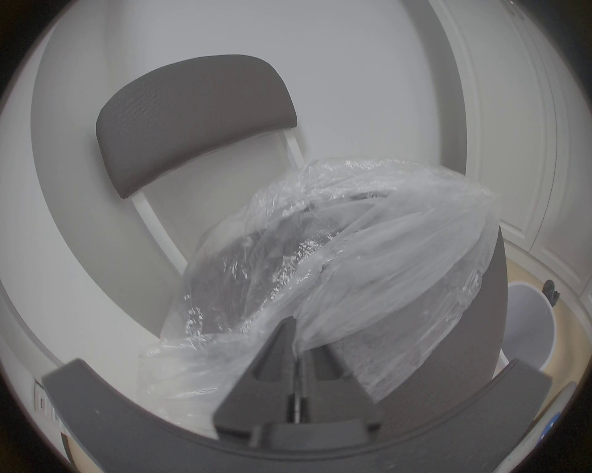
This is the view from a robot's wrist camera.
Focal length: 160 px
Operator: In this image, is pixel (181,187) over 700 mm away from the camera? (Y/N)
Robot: N
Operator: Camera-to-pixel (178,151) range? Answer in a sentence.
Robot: The distance from the camera to pixel (178,151) is 206 mm.
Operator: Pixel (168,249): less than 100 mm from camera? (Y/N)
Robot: N
